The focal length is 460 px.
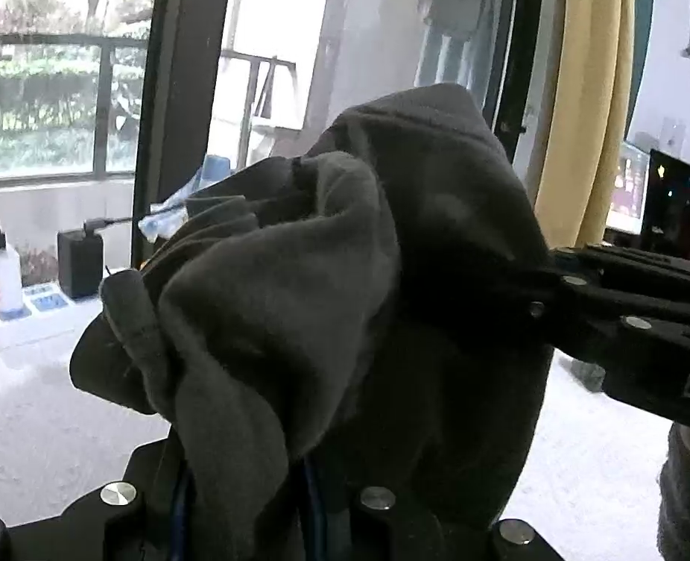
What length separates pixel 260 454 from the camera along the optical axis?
0.271 ft

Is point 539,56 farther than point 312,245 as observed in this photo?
Yes

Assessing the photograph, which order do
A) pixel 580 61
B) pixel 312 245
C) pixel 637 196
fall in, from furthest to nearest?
pixel 637 196 → pixel 580 61 → pixel 312 245

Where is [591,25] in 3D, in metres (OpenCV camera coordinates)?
(0.475, -0.453, 0.659)

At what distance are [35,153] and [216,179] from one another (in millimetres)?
201

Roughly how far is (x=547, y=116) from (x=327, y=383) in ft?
2.76

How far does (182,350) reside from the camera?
0.276 feet

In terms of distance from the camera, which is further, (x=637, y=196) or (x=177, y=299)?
(x=637, y=196)

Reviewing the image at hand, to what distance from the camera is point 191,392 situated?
0.08 meters

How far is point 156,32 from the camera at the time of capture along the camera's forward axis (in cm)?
42.2

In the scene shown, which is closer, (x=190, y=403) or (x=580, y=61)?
(x=190, y=403)

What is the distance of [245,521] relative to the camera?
7.5 centimetres

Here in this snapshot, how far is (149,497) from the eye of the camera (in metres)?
0.07

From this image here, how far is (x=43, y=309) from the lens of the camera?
0.36m

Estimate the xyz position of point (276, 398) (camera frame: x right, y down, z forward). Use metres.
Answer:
(-0.013, 0.024, 0.090)

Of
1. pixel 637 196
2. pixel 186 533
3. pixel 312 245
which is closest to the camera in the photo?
pixel 186 533

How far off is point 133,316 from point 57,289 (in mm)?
397

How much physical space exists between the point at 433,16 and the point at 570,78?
0.873 feet

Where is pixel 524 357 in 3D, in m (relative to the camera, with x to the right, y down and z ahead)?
(0.049, 0.020, 0.116)

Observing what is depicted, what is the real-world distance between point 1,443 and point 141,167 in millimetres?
359

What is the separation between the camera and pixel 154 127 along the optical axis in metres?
0.47

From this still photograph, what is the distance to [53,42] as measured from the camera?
0.35 metres

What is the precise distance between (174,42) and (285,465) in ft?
1.60
